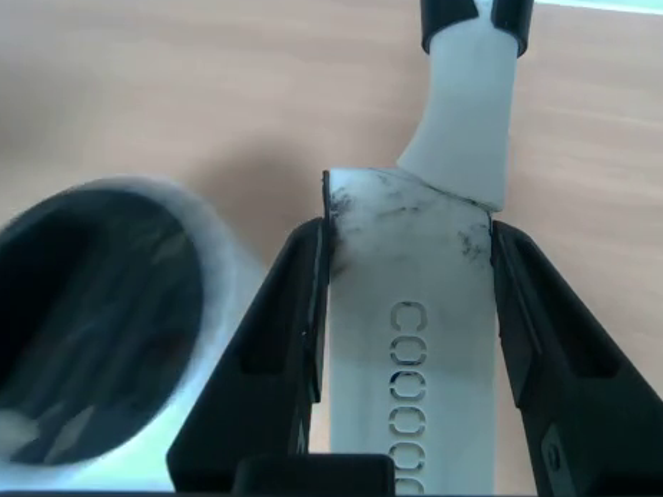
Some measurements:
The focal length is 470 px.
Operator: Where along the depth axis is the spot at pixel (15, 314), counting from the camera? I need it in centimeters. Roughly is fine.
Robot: Around 27 cm
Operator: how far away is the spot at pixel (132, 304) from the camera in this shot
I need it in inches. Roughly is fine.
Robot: Around 10 in
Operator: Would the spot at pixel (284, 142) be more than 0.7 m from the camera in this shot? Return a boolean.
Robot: False
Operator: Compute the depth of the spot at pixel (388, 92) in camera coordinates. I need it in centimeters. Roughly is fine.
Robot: Around 54 cm
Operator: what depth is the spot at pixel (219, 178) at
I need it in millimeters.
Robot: Around 534 mm
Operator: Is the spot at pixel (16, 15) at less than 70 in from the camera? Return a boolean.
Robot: True
